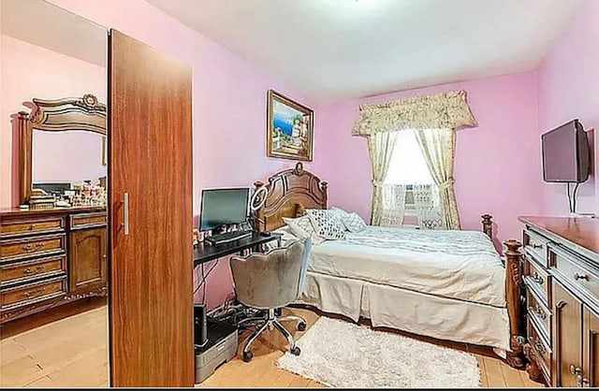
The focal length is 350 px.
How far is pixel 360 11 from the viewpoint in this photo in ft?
8.13

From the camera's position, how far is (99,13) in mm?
2125

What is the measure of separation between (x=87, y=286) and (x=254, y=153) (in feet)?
7.04

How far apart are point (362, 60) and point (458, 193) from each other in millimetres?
2113

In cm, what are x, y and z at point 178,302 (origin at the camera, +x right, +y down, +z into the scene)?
(-66, 58, 188)

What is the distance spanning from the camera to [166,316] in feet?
5.89

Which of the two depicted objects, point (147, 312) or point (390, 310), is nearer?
point (147, 312)

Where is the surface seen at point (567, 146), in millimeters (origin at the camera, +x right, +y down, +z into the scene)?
(2000, -367, 2584)

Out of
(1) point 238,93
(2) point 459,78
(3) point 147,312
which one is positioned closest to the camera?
(3) point 147,312

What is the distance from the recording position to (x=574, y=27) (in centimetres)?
268

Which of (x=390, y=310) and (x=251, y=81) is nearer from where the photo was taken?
(x=390, y=310)

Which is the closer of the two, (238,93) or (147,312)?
(147,312)

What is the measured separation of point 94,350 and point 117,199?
2.53ft

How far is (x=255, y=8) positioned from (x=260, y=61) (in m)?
1.05

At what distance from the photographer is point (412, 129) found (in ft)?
14.7

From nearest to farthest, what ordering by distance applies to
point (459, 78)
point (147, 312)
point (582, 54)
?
point (147, 312)
point (582, 54)
point (459, 78)

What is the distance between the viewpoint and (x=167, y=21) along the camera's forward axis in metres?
2.56

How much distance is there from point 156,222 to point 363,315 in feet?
6.54

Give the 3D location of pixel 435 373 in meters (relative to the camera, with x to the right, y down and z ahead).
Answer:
(0.86, 1.13, 2.20)

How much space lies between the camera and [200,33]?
9.40 feet

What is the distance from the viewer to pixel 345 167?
508cm

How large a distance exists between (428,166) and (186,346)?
3589mm

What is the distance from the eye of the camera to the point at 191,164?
1957mm
